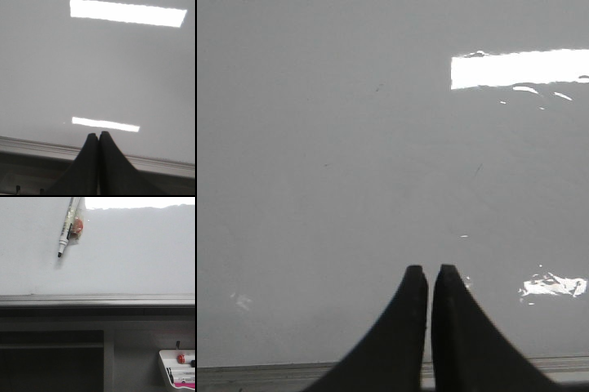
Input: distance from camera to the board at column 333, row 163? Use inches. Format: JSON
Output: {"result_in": 11.2}
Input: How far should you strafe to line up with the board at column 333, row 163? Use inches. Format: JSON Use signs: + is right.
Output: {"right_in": -2.6}
